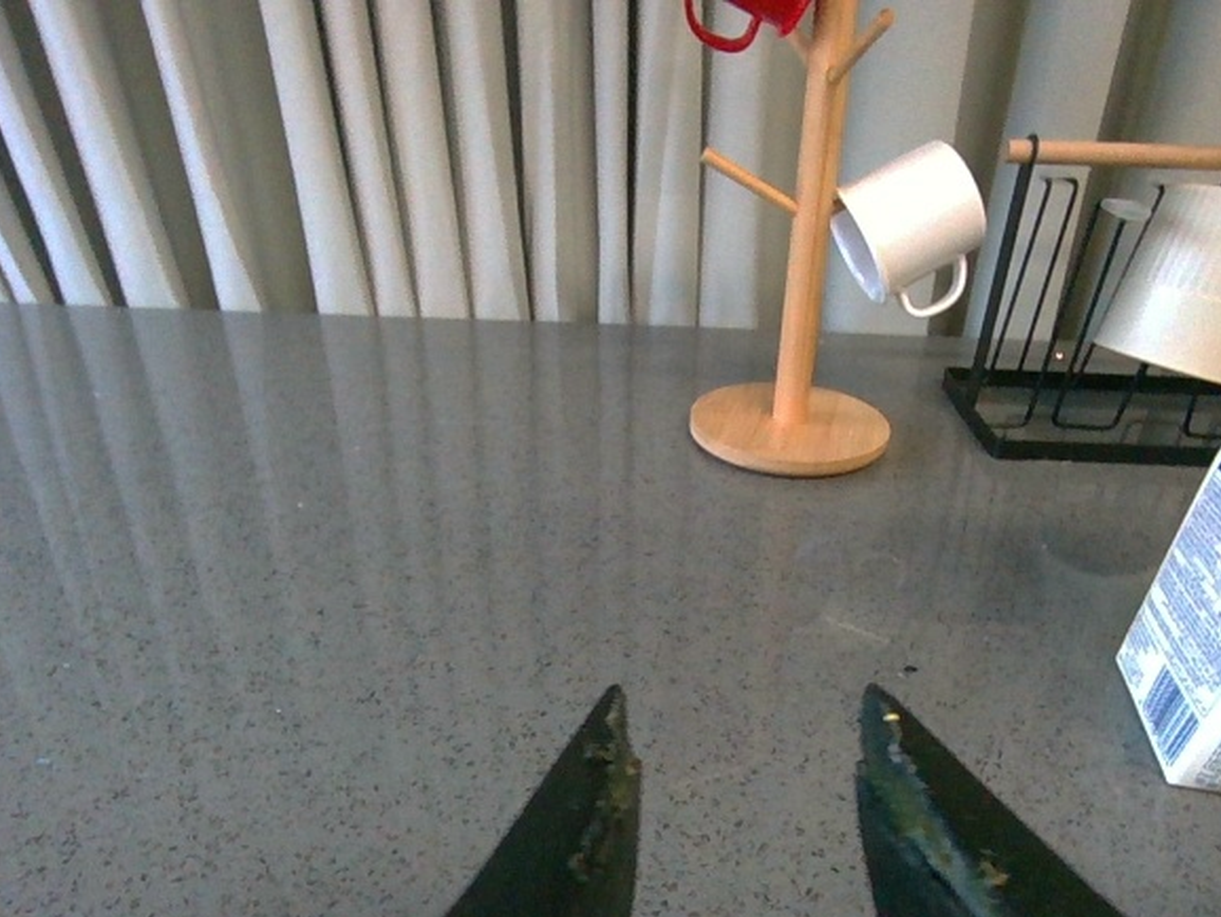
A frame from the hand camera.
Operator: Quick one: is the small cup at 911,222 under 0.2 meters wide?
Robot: Yes
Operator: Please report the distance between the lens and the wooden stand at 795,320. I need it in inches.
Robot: 19.5 inches
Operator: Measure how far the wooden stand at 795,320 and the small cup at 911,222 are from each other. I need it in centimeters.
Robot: 8.2 centimeters
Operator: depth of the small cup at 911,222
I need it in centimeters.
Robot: 45.1 centimeters
